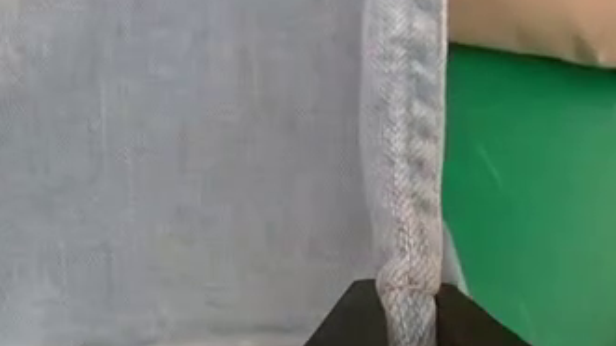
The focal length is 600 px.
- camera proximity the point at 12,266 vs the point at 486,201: the point at 12,266
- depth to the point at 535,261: 20.3 centimetres
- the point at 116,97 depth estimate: 18.9 centimetres
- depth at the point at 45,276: 17.7 centimetres
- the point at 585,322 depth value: 19.4 centimetres
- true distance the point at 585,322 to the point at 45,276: 17.1 centimetres
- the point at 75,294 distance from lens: 17.6 centimetres
